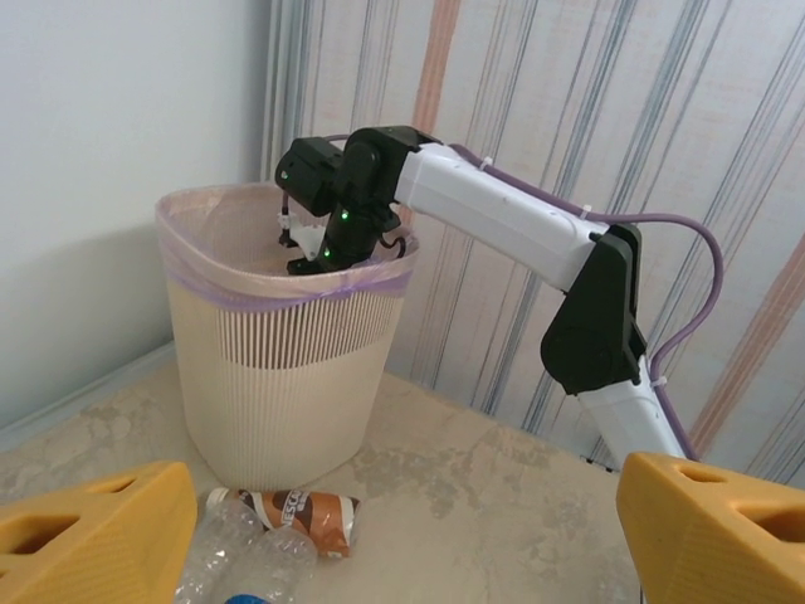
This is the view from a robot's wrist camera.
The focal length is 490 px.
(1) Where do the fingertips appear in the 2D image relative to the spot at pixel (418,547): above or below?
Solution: above
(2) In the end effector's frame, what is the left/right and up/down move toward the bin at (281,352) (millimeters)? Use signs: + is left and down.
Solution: (112, 176)
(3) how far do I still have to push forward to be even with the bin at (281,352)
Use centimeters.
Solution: 32.2
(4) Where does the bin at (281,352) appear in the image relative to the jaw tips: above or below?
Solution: above
